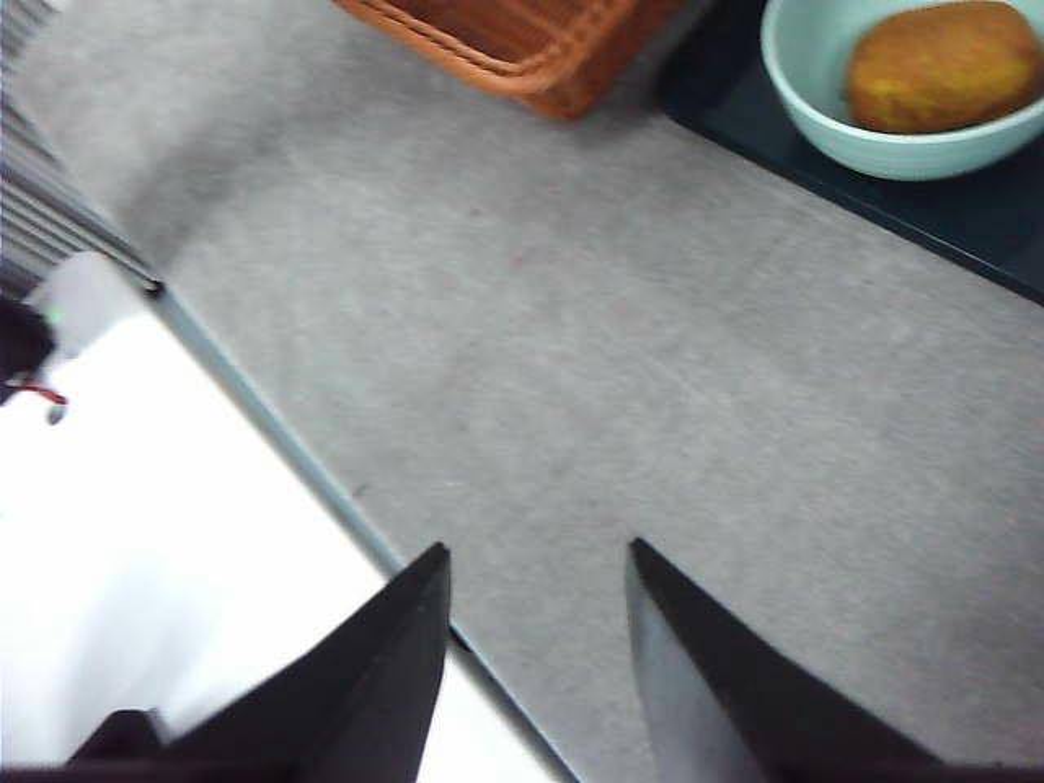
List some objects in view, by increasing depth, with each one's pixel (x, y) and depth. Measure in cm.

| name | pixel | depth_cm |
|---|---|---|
| black tray | [989, 222] | 29.4 |
| light green bowl | [806, 44] | 31.2 |
| brown wicker basket | [557, 57] | 32.4 |

